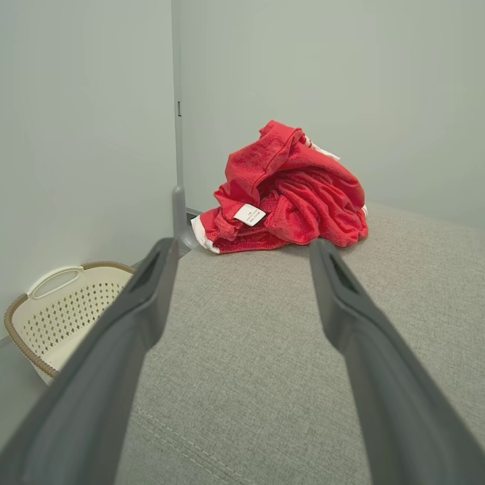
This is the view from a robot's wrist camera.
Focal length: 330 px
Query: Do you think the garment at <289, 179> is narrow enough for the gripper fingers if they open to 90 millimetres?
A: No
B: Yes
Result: A: No
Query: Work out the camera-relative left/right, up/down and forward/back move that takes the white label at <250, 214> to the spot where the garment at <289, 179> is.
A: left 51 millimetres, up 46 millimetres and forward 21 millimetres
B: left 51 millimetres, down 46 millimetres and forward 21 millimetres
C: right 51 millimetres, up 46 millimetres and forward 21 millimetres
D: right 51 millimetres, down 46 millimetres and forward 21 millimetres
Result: C: right 51 millimetres, up 46 millimetres and forward 21 millimetres
